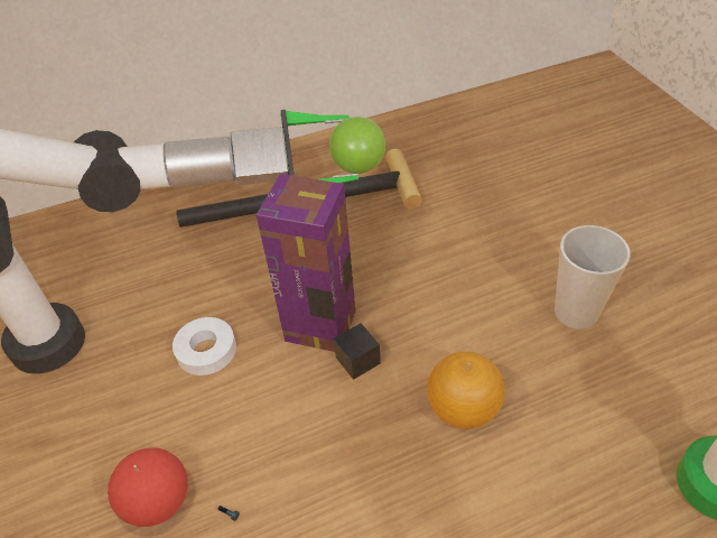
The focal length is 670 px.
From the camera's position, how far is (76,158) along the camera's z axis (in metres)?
0.735

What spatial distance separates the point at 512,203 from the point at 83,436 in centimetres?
63.1

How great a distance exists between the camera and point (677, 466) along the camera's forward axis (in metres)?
0.675

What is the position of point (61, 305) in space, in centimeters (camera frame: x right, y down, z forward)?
(-36.1, 4.4, 83.0)

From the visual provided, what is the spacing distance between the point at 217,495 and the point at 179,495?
0.050 meters

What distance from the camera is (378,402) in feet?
2.467

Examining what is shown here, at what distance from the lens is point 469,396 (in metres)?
0.672

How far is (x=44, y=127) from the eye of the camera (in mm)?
2644

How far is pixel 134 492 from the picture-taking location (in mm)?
630

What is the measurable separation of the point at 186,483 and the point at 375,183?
496mm

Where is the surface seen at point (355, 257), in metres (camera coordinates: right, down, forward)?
(-0.003, -0.016, 0.906)

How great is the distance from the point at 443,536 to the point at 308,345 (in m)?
0.272

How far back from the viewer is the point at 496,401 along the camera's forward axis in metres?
0.683

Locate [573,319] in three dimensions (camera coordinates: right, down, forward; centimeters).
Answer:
(25.8, 6.1, 79.3)

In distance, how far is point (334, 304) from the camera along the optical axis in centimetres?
73.5

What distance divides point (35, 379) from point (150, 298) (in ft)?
0.530

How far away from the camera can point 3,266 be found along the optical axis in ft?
2.262
